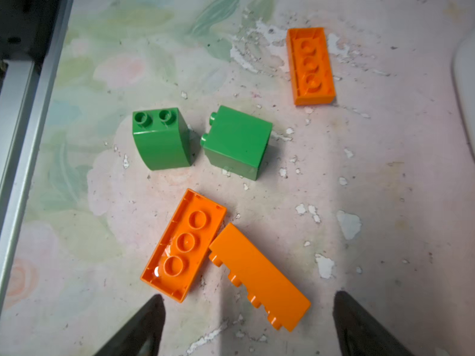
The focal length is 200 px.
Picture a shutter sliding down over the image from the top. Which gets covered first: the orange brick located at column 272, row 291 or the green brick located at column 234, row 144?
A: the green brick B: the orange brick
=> A
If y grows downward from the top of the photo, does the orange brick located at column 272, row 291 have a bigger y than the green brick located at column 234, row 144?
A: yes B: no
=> A
